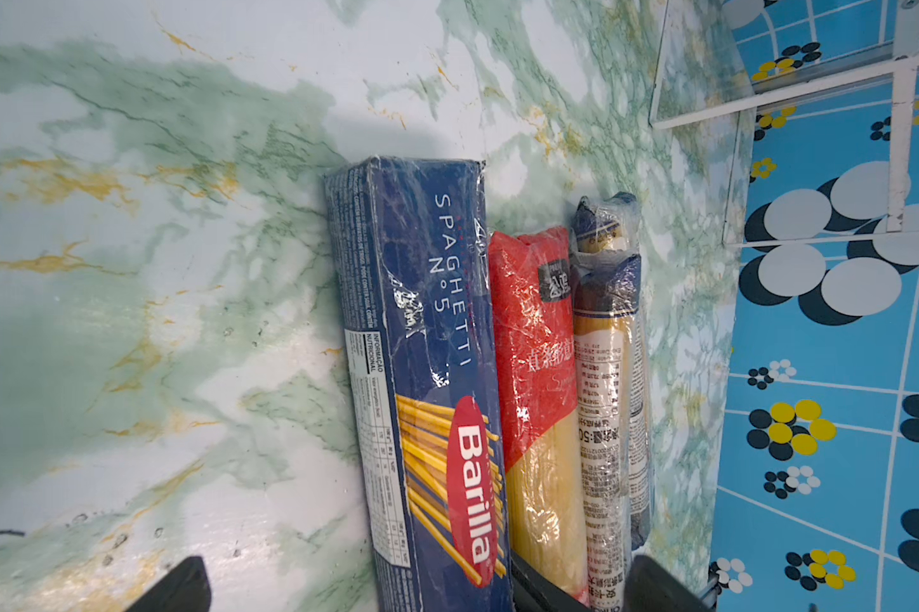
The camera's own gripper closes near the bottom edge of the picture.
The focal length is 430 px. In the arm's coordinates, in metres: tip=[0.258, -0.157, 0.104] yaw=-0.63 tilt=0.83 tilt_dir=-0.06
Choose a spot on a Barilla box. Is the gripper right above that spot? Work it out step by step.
Barilla box: at (407, 208)
Going straight down, the gripper lands at: (242, 465)
Offset right in the image ≈ 0.049 m
Offset up in the image ≈ 0.092 m
Image right, in the arm's axes = (cos(yaw), sin(yaw)) = (cos(-0.63), sin(-0.63)) = (0.808, -0.589)
Image up, in the arm's axes = (-sin(yaw), cos(yaw)) = (0.589, 0.808)
Move = offset right · image right + offset up · image up = 0.049 · (0.808, -0.589) + 0.092 · (0.589, 0.808) = (0.094, 0.045) m
Goal = tip + move = (0.258, -0.157) + (0.094, 0.045) = (0.352, -0.112) m
Distance to move = √(0.094² + 0.045²) = 0.104 m
Lined up (within 0.02 m)? 0.104 ≥ 0.02, so no
